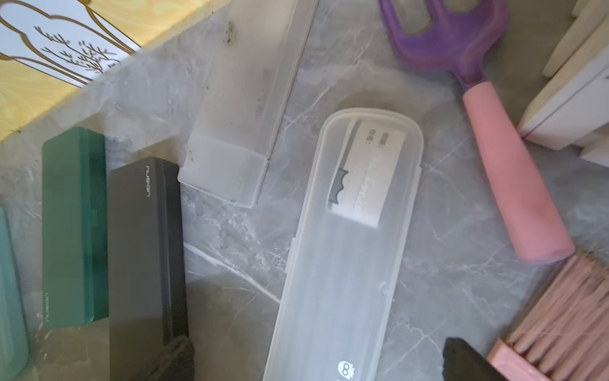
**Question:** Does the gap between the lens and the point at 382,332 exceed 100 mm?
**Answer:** Yes

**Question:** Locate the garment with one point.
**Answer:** Not in the image

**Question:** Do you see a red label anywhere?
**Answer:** No

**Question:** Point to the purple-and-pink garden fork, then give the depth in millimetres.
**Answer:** 460,43, 181 mm

